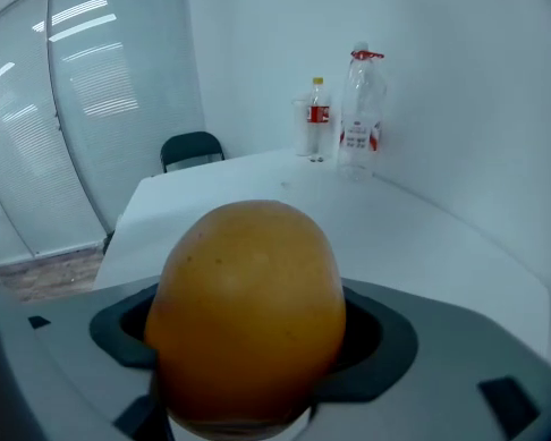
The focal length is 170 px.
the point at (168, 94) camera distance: 878 millimetres
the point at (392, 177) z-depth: 391 millimetres
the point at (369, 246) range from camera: 242 millimetres
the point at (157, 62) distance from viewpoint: 708 millimetres
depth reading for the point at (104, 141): 810 millimetres
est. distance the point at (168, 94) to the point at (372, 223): 1424 millimetres
